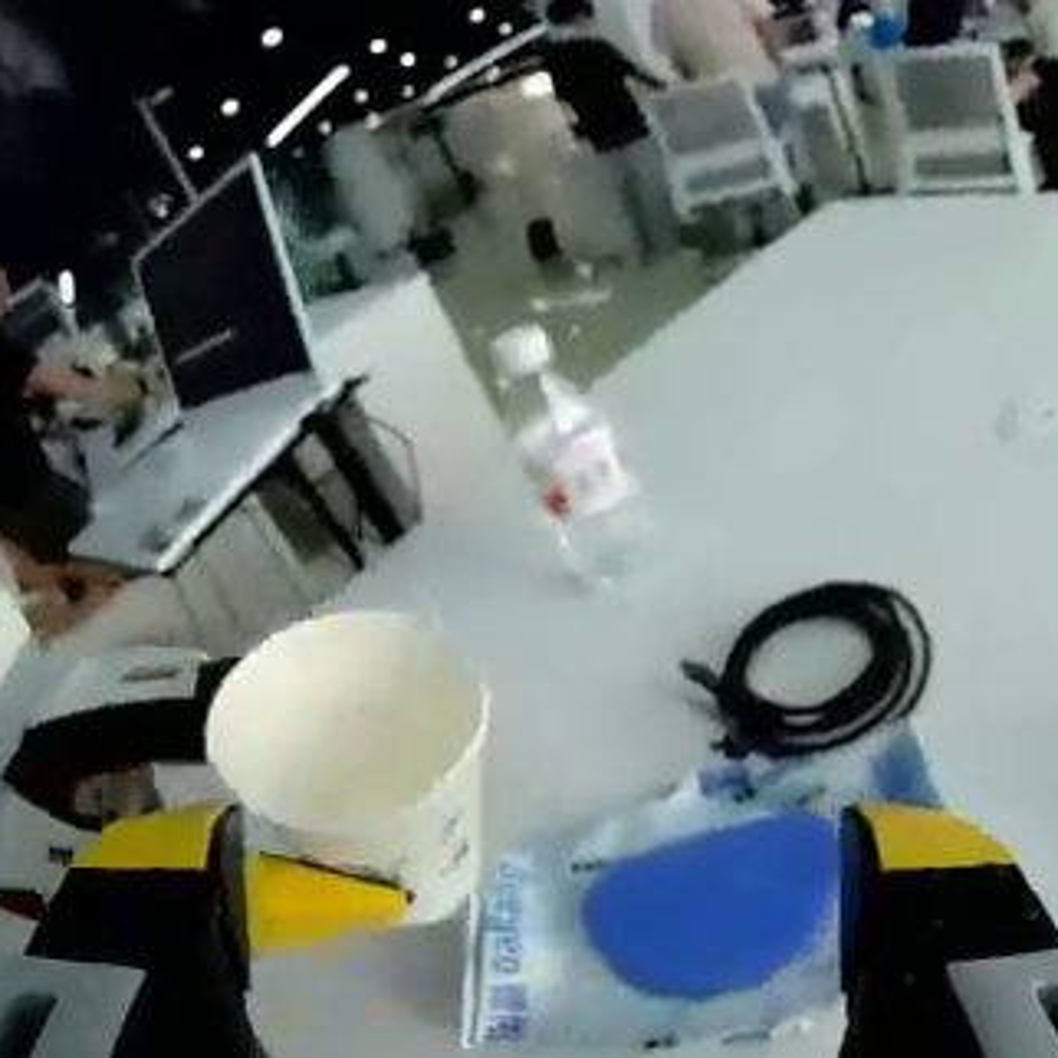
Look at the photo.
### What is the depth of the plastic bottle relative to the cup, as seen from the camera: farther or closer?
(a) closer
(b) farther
b

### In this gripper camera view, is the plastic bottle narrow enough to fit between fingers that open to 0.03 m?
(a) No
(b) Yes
a

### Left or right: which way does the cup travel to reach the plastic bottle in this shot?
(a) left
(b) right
b

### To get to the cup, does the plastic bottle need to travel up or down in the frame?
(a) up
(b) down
b

